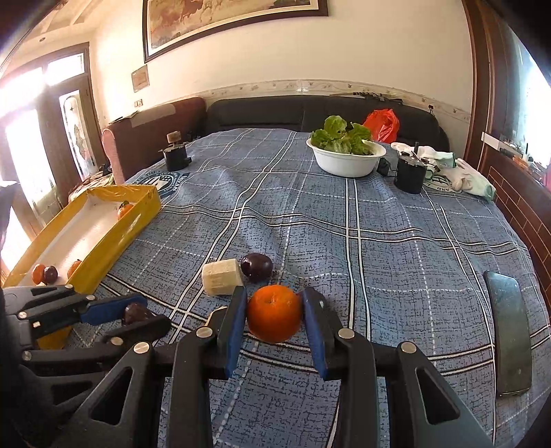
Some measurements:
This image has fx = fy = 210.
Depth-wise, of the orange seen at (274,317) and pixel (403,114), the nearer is the orange seen at (274,317).
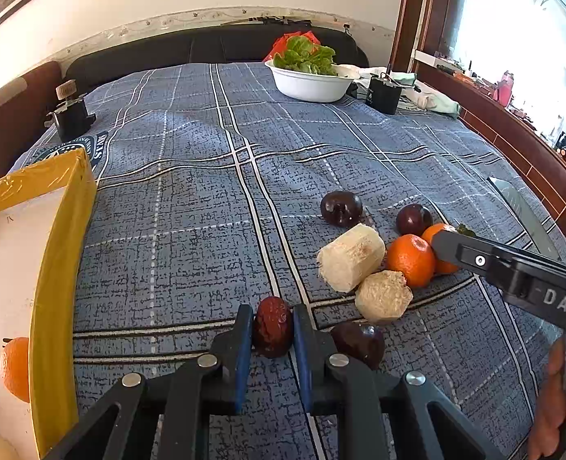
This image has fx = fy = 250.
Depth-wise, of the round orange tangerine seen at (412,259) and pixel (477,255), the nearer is pixel (477,255).
